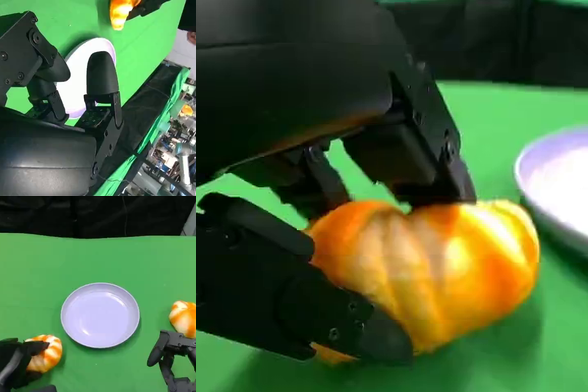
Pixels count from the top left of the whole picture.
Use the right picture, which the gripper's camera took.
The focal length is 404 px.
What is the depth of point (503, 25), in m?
0.918
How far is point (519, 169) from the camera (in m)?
0.244
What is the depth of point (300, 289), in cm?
10.1
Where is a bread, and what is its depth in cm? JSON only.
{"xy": [425, 268], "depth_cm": 13.1}
